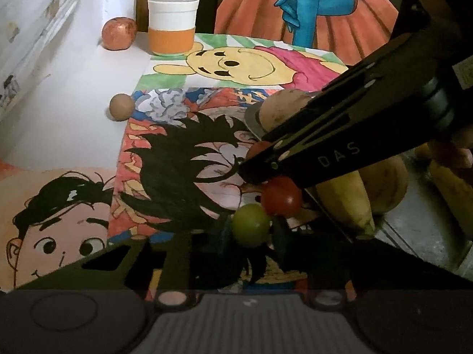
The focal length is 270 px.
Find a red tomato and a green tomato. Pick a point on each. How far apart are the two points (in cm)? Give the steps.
Red tomato: at (281, 196), depth ≈ 17.3 cm
Green tomato: at (250, 225), depth ≈ 15.1 cm
Difference in the image plane ≈ 2.4 cm
Depth difference = 17.3 − 15.1 = 2.2 cm
Total distance = √(difference in the image plane² + depth difference²) = √(2.4² + 2.2²) = 3.3 cm
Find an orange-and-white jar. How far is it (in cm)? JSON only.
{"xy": [173, 22], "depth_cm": 36.4}
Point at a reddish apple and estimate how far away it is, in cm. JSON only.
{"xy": [118, 33], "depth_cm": 37.4}
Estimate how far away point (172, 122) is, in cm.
25.6
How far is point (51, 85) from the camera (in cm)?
26.2
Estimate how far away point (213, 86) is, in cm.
33.5
